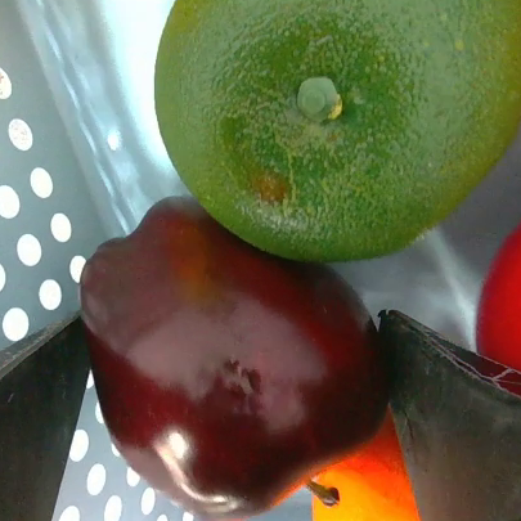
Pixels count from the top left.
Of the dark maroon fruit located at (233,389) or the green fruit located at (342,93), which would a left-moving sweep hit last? the dark maroon fruit
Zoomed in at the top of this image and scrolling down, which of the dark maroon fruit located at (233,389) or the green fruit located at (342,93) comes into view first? the green fruit
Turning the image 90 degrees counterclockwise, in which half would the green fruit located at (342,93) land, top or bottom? top
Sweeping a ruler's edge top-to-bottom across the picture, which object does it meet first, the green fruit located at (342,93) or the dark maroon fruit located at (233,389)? the green fruit
